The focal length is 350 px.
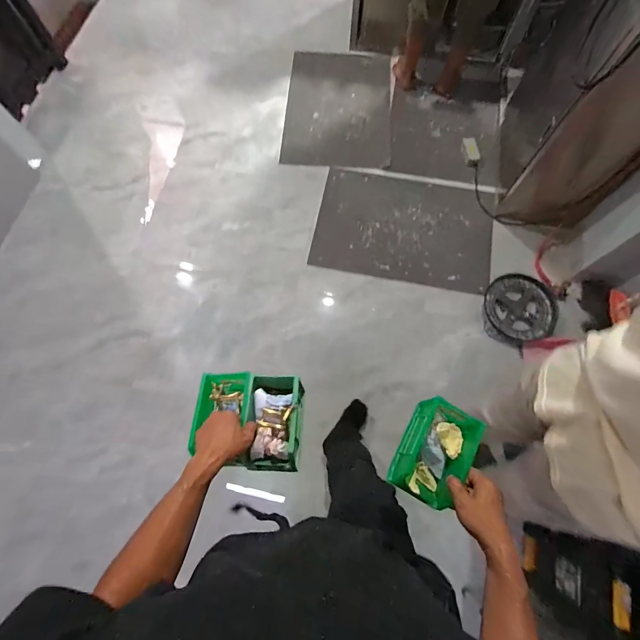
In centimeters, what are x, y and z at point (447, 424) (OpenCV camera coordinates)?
(23.6, 19.3, 64.5)

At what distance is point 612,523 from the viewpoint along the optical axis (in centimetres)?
49.3

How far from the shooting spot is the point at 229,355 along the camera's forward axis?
1.504 m

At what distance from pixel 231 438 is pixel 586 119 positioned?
182.7cm

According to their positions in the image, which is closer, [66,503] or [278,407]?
[278,407]

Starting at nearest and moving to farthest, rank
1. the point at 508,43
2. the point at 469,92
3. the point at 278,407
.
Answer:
the point at 278,407
the point at 508,43
the point at 469,92

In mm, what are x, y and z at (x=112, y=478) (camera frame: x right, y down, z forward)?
(-801, 614, 1340)

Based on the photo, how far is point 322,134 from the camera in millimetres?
1886

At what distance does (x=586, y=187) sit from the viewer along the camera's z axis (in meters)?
1.504

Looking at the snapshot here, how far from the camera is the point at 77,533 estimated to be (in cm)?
126.2

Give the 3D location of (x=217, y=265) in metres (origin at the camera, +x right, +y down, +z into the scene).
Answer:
(-0.492, -0.263, 1.671)

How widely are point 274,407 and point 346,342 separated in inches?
32.98

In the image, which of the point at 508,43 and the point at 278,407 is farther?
the point at 508,43

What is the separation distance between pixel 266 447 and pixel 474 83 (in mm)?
2237

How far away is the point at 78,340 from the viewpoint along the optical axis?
4.913 feet

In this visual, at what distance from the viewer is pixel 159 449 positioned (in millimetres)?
1386

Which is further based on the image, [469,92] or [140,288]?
[469,92]

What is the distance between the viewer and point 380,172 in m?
1.776

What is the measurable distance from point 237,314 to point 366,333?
59.0 centimetres

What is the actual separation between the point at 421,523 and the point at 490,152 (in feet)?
5.681

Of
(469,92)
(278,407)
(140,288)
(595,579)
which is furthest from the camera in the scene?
(469,92)

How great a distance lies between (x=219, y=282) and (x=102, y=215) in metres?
0.687

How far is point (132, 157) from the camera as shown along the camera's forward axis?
6.634ft
